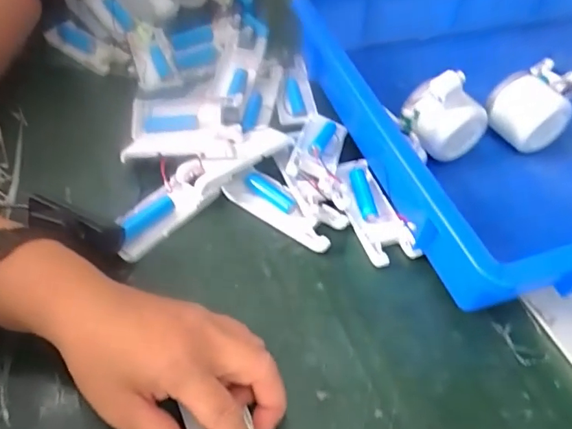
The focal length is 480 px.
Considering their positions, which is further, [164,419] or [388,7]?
[388,7]

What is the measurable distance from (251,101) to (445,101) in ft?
0.605

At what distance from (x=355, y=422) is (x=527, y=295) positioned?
162 millimetres

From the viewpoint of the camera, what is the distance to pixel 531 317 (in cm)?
36.0

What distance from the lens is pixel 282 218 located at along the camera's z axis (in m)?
0.403

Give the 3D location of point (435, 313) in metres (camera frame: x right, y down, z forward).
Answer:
(0.111, 0.074, 0.359)

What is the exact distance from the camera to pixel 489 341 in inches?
13.70

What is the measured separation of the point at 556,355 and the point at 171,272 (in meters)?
0.285

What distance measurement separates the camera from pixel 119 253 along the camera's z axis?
0.360 metres

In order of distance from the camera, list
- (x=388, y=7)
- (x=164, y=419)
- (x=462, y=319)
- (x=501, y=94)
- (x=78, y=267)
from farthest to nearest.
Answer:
(x=388, y=7), (x=501, y=94), (x=462, y=319), (x=78, y=267), (x=164, y=419)

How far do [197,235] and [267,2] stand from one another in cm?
37.8

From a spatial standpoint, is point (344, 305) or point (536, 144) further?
point (536, 144)

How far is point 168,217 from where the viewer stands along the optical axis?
391mm

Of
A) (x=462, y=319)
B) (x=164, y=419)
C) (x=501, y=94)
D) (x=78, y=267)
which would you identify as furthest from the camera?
(x=501, y=94)

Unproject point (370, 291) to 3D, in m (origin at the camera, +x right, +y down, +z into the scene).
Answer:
(0.064, 0.059, 0.369)

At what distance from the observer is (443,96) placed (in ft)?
1.274

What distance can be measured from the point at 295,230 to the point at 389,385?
138mm

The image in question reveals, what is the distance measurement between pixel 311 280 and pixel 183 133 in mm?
176

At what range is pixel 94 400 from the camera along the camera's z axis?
10.58 inches

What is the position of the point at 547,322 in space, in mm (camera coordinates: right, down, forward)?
(192, 79, 356)

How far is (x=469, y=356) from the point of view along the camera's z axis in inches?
13.38

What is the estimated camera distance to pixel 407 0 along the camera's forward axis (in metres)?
0.507

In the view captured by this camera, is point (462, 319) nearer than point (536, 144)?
Yes
